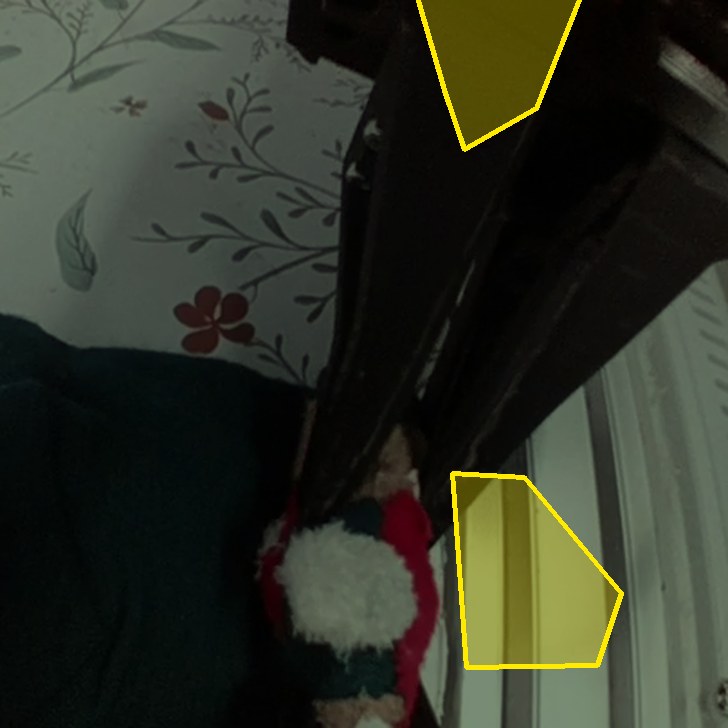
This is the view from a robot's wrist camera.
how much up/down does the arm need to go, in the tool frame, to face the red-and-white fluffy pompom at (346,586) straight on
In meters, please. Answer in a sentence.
Relative to where the jaws point in the wrist view, the red-and-white fluffy pompom at (346,586) is 0.031 meters up.
